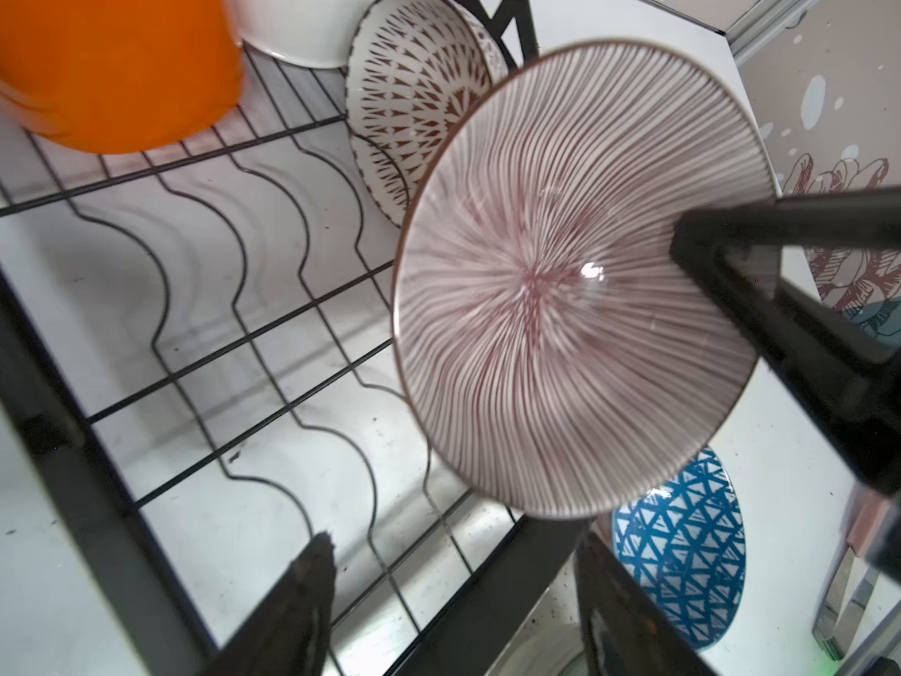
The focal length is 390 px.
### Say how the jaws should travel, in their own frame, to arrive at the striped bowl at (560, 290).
4.2 cm right, 3.4 cm up and 7.4 cm forward

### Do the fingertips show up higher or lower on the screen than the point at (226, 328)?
Lower

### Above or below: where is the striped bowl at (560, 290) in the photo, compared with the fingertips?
Above

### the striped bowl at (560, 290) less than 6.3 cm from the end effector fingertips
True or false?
False

